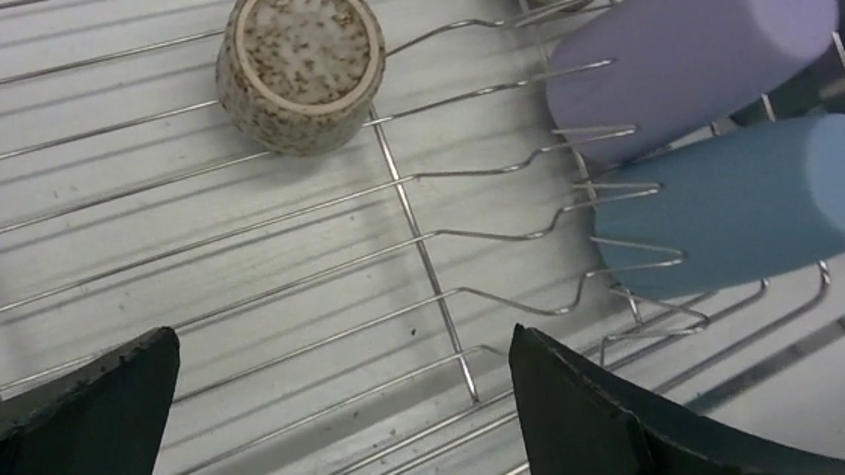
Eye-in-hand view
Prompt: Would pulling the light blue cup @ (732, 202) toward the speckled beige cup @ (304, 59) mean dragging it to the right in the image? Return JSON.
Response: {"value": "no"}

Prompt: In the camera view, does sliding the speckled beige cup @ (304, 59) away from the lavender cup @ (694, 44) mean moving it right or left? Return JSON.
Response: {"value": "left"}

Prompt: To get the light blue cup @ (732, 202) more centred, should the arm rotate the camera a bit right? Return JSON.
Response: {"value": "yes"}

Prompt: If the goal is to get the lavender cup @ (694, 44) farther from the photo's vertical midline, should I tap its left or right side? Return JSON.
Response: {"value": "left"}

